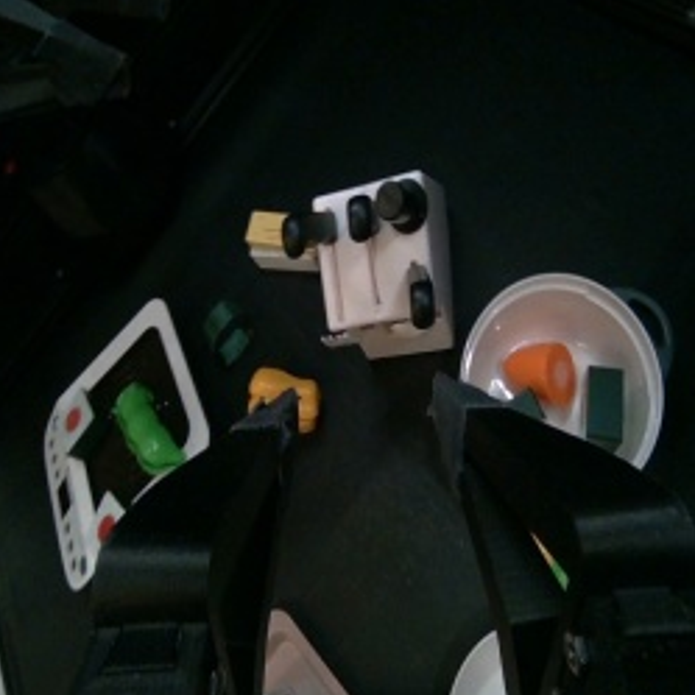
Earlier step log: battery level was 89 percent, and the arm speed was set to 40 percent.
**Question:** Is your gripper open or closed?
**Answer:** My gripper is open, with a wide gap between its fingers.

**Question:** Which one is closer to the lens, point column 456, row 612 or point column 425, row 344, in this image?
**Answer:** Point column 456, row 612

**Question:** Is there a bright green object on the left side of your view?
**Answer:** Yes, a bright green object is on the left, inside a white-framed item.

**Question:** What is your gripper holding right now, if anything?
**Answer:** My gripper isn't holding anything between its fingers.

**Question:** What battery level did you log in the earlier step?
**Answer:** The battery level I logged was 89 percent.

